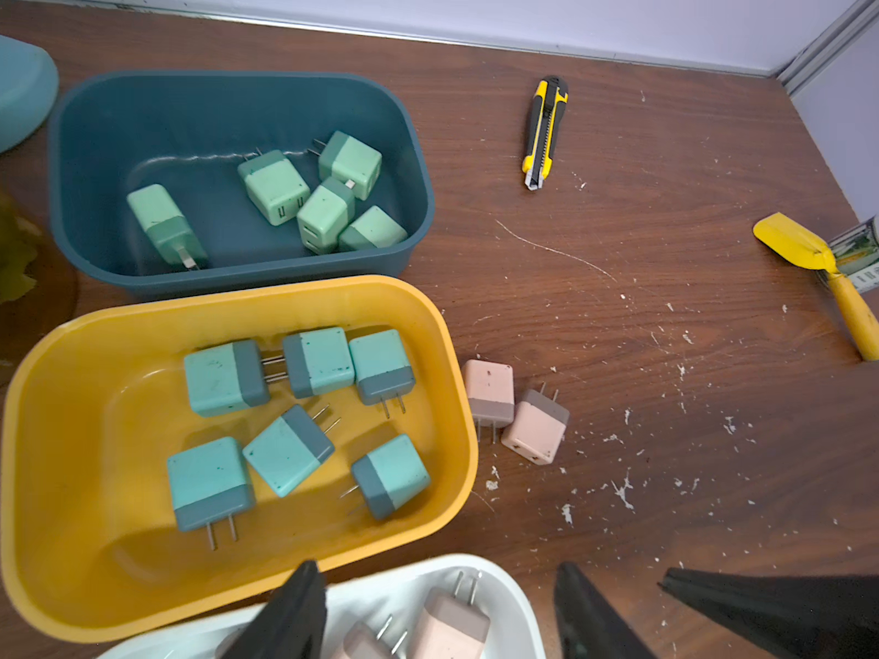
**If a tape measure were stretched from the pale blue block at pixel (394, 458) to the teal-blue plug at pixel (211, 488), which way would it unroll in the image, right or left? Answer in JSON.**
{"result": "left"}

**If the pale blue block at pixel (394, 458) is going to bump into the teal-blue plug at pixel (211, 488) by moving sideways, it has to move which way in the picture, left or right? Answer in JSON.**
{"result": "left"}

